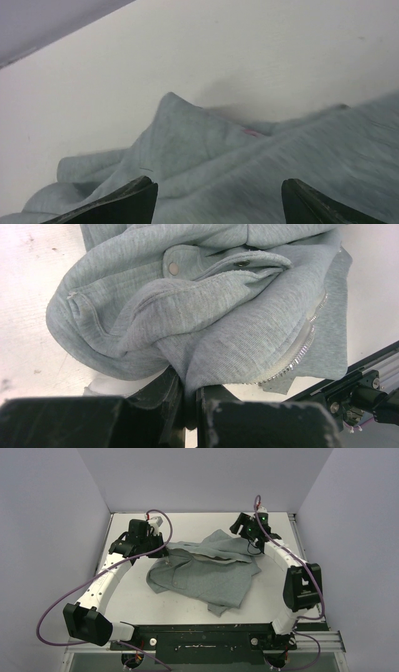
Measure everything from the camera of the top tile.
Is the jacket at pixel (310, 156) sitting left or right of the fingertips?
right
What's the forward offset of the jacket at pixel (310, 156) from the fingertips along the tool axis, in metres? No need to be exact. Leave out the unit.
0.06
